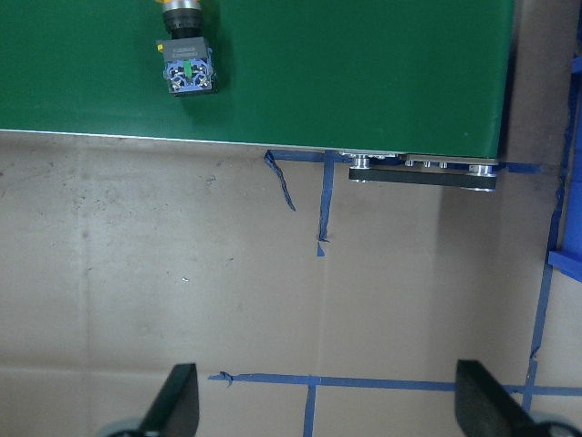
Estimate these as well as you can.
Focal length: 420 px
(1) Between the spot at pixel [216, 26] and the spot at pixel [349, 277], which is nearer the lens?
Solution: The spot at pixel [216, 26] sits closer.
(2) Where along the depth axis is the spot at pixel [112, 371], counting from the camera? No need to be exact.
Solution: The depth is 17 in.
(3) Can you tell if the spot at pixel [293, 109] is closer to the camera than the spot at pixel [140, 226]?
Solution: Yes
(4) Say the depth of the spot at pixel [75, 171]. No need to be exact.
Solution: About 16 in.
